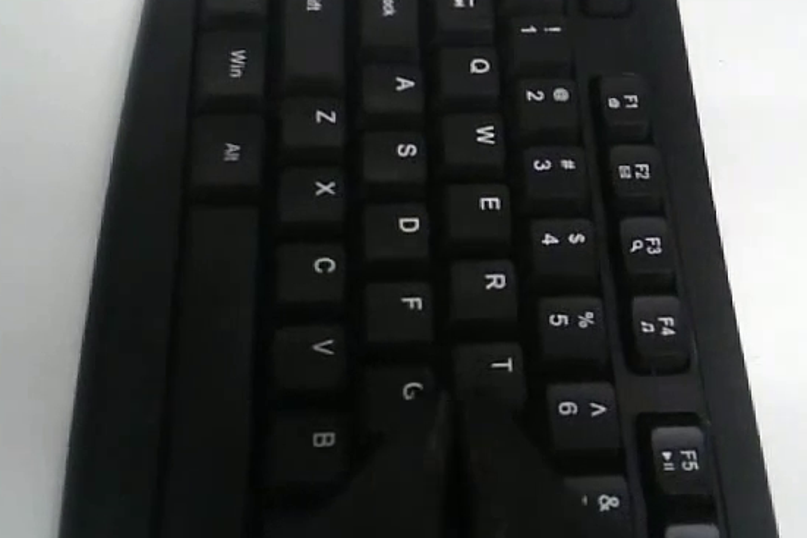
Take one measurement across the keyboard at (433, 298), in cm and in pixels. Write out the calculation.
Physical span ≈ 14.3 cm
Edges: (89, 307), (728, 291)
Apparent span = √((728 - 89)² + (307 - 291)²) = 639 px
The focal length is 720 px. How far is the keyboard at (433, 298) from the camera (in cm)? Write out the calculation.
Distance from the camera = focal length · physical span / apparent span = 720 · 14.3 / 639 = 16.1 cm
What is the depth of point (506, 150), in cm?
17.4
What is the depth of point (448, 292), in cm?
15.9
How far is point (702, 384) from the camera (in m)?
0.16
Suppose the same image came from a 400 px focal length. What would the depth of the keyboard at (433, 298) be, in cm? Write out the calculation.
Distance from the camera = focal length · physical span / apparent span = 400 · 14.3 / 639 = 9.0 cm
